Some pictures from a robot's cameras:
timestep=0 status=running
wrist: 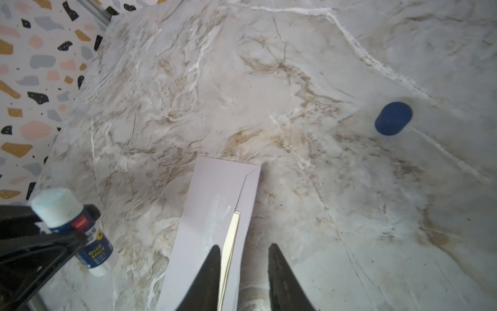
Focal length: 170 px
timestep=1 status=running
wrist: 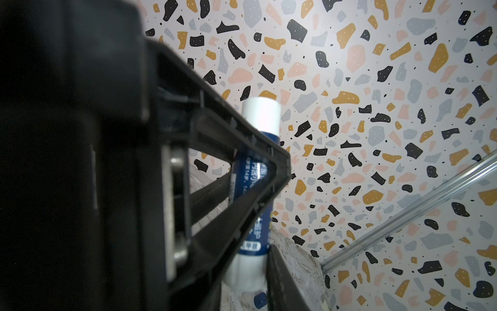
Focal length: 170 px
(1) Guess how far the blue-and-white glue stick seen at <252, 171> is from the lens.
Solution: About 8.8 centimetres from the camera.
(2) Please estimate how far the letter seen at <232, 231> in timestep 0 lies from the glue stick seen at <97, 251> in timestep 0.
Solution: Somewhere around 14.1 centimetres.
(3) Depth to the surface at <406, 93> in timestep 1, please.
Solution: It's roughly 49.3 centimetres from the lens.
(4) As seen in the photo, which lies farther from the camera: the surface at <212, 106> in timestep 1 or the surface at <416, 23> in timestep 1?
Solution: The surface at <416, 23> in timestep 1 is further away.
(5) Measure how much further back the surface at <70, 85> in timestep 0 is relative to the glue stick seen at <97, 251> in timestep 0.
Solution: 41.4 centimetres, approximately.
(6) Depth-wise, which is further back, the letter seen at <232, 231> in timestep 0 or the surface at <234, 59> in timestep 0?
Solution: The surface at <234, 59> in timestep 0 is deeper.
